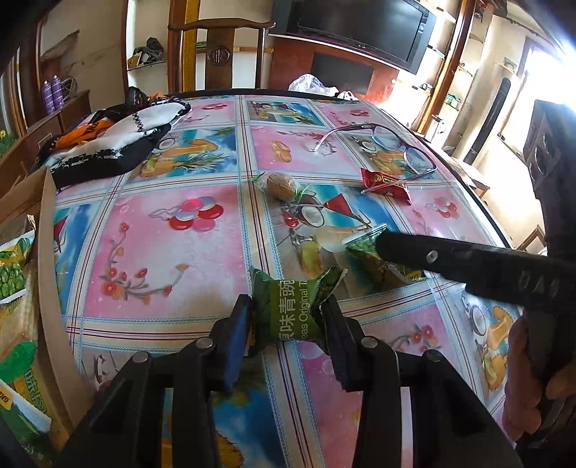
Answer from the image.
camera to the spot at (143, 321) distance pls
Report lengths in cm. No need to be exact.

It's roughly 11 cm from the lens.

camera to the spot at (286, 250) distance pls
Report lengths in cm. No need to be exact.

It's roughly 16 cm from the lens.

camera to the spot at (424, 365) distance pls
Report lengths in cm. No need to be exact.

It's roughly 6 cm from the lens.

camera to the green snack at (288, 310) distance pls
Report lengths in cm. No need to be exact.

It's roughly 10 cm from the lens.

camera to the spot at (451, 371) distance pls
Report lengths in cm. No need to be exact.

It's roughly 5 cm from the lens.

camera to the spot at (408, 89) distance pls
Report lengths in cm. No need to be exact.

It's roughly 142 cm from the lens.

